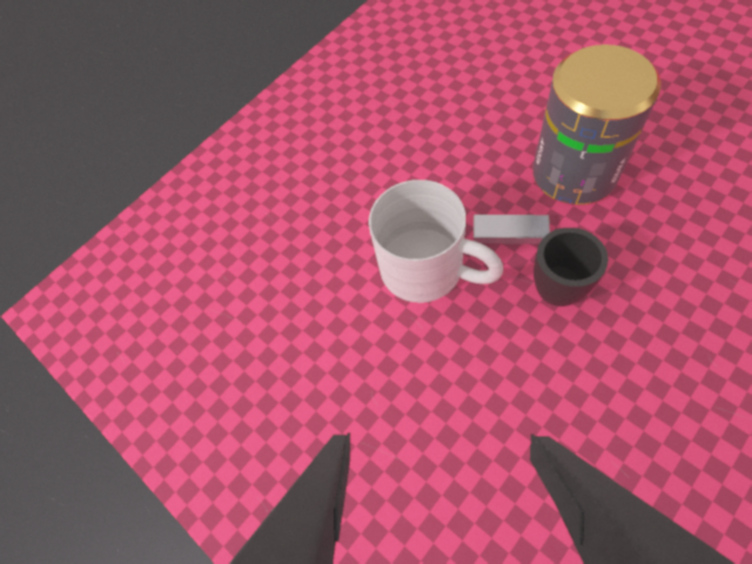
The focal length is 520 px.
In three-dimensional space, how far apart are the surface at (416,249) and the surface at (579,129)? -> 16 cm.
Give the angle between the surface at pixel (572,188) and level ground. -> 90 deg.
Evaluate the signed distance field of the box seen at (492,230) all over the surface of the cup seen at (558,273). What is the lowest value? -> 2 cm.
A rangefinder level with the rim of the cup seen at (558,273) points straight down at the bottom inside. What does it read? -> 4 cm.
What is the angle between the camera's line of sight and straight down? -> 28 deg.
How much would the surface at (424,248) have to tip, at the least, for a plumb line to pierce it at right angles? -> 0 deg.
